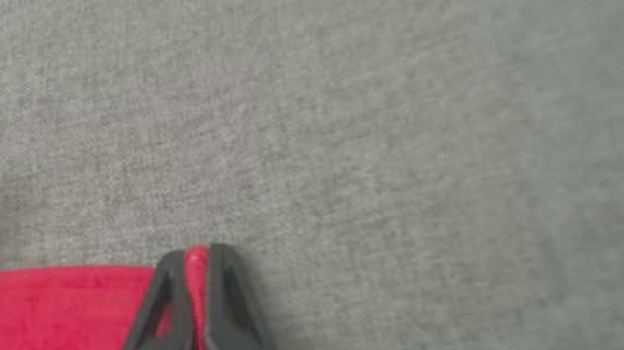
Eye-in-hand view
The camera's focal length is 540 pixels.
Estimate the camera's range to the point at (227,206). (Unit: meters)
Around 0.096 meters.

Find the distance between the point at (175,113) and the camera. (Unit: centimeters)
Approximately 10.6 centimeters.

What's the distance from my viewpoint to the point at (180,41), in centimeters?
Roughly 11.3 centimeters from the viewpoint.

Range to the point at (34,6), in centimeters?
It's 13.1 centimeters away.

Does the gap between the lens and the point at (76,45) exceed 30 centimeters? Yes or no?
no

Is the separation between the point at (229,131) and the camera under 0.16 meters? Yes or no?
yes

